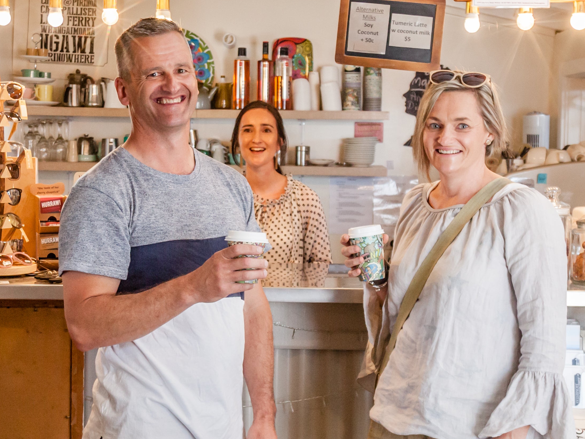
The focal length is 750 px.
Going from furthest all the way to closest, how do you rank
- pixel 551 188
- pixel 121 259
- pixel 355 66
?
pixel 355 66
pixel 551 188
pixel 121 259

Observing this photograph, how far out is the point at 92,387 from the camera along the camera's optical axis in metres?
1.93

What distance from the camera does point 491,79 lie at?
5.79 feet

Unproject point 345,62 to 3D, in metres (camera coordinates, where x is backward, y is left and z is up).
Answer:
(-2.49, -0.18, 0.52)

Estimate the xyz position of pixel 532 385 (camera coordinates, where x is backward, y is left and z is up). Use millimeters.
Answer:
(-1546, -497, -345)

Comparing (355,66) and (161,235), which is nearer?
(161,235)

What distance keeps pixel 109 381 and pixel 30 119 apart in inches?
158

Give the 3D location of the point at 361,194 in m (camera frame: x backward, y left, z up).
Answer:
(-5.34, -0.49, 0.18)

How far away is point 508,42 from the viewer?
5617 millimetres

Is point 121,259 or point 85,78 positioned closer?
point 121,259

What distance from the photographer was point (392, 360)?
5.77 feet

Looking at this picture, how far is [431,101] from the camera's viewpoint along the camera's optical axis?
1756mm

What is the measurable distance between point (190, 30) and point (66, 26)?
847 millimetres

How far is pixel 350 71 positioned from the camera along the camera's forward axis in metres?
5.09

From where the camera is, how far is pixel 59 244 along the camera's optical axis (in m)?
1.53

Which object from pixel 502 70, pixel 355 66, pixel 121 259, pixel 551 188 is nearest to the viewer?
pixel 121 259

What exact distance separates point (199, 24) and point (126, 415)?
161 inches

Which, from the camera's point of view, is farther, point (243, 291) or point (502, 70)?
point (502, 70)

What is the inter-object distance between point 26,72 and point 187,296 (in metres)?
4.16

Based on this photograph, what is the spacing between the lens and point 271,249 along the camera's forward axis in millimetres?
3196

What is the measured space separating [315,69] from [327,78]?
192 millimetres

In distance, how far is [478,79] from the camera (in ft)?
5.64

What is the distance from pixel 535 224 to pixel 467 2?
1.28 metres
